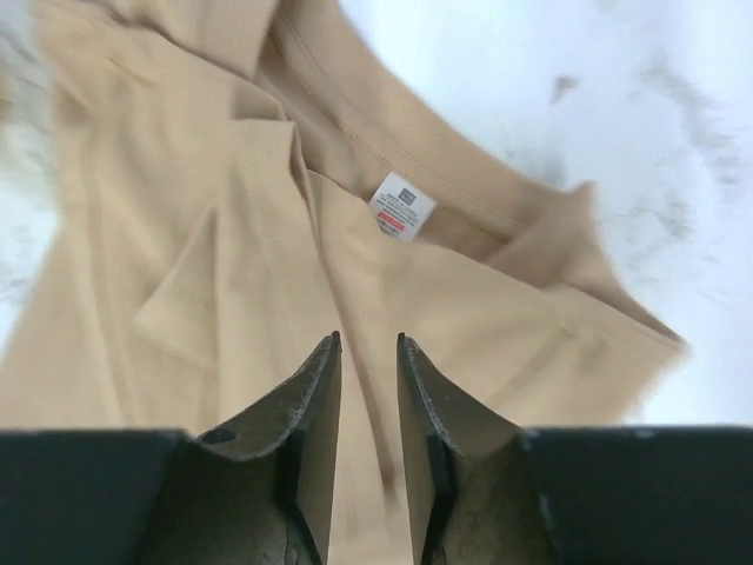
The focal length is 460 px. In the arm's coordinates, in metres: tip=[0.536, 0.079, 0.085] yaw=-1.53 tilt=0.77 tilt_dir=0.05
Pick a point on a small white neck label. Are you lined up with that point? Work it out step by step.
Small white neck label: pixel (400, 206)
Going straight down, the gripper lands at: (371, 317)
Gap right in the image: about 0.013 m
Gap up in the image: about 0.049 m
Image right, in the arm's axes = (cos(yaw), sin(yaw)) = (cos(-1.53), sin(-1.53)) = (0.041, -0.999)
Image up, in the arm's axes = (-sin(yaw), cos(yaw)) = (0.999, 0.041)
Move = gap right * image right + gap up * image up = 0.013 * (0.041, -0.999) + 0.049 * (0.999, 0.041) = (0.049, -0.011) m
Goal = tip + move = (0.536, 0.079) + (0.049, -0.011) = (0.585, 0.068) m
Length of the move = sqrt(0.049^2 + (-0.011)^2) = 0.050 m
Lined up (within 0.02 m)? 0.050 >= 0.02, so no
